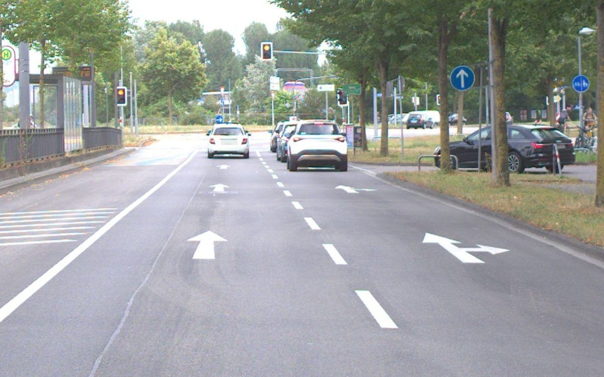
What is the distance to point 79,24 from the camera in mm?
56275

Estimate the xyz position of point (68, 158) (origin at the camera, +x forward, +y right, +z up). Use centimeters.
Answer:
(5407, -710, 92)

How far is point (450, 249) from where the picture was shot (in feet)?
70.8

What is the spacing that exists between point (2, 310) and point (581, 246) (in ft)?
32.7

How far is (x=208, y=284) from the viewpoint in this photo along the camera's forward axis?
54.8ft

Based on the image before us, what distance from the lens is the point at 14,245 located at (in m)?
21.7

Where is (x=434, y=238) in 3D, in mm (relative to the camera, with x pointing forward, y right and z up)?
(23703, 1754, -661)

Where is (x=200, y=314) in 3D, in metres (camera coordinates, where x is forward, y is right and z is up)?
(14.09, -0.80, -0.99)

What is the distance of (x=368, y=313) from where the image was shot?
1448 centimetres

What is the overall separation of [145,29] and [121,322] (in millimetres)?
54458

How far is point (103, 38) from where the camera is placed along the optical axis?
66.7 m

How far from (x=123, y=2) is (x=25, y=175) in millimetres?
25254

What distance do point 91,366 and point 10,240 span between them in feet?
39.5

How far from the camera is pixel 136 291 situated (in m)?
16.0

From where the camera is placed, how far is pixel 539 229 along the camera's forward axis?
25754 millimetres

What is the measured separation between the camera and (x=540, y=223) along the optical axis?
1024 inches
